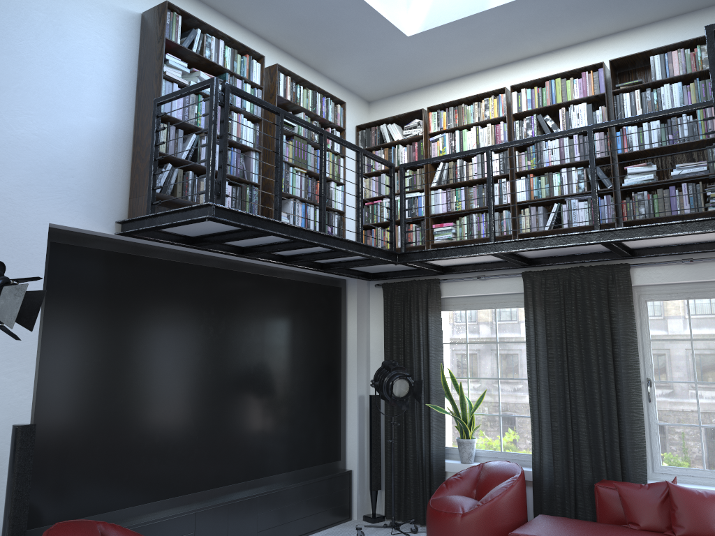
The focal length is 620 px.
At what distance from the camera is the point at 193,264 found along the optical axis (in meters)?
4.97

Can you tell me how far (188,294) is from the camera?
16.1 ft

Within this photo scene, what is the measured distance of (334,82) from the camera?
6.67m

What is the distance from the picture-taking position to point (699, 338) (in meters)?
5.06

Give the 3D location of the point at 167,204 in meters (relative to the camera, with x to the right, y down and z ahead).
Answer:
(-1.40, -0.28, 4.56)

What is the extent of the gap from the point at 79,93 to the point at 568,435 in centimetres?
465

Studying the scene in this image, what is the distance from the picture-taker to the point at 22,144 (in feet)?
12.5

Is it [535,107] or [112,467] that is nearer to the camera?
[112,467]

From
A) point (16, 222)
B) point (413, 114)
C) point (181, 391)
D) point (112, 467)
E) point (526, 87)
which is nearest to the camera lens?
point (16, 222)

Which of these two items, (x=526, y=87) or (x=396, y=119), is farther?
(x=396, y=119)

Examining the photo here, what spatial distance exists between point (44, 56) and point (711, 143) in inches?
195

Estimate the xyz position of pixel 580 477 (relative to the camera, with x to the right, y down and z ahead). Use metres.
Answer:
(1.88, 1.97, 5.21)

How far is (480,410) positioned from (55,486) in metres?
3.77

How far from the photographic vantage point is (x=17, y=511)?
11.0 ft

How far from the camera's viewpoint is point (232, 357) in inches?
205

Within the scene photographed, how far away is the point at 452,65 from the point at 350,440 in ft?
13.1

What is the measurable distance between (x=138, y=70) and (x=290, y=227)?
5.37 ft

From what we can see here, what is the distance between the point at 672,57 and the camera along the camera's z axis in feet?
16.8

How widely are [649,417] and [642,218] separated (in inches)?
65.5

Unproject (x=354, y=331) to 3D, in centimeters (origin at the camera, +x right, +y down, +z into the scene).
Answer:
(-3, 93, 655)

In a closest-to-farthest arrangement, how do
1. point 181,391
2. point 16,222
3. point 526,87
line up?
point 16,222
point 181,391
point 526,87

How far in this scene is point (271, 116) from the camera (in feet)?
17.7

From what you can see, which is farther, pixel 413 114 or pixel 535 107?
pixel 413 114
